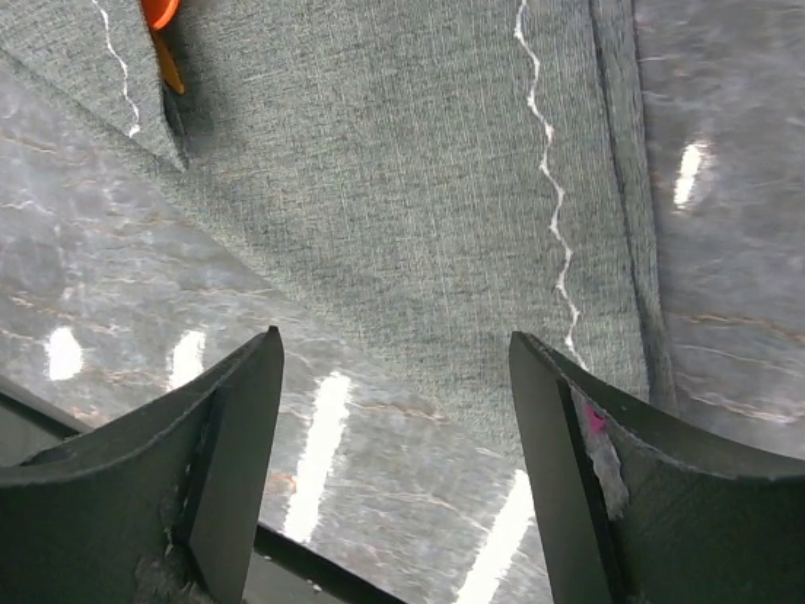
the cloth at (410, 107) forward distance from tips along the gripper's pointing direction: 0.096 meters.
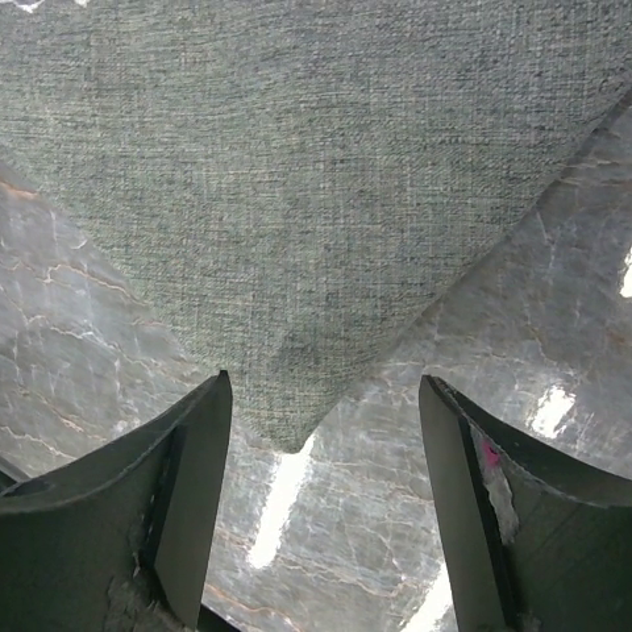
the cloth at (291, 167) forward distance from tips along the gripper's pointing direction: 0.056 meters.
